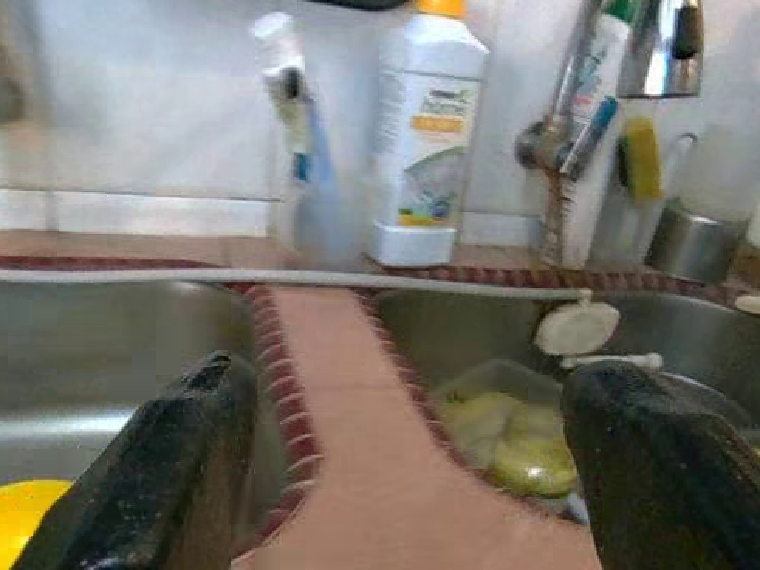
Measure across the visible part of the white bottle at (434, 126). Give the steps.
Real size ≈ 7.9 cm
Opposite edges: (380, 117), (471, 133)
Size in the image = √((471 - 380)² + (133 - 117)²) = 92 px
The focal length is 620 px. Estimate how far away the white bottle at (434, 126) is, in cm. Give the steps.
Depth = focal length × real size / size in the image = 620 × 7.9 / 92 = 53.2 cm
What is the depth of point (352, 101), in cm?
56.4
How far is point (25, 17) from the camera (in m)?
0.48
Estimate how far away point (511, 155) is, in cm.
62.2
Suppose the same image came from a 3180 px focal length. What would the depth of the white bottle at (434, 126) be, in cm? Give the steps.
Depth = focal length × real size / size in the image = 3180 × 7.9 / 92 = 273.1 cm
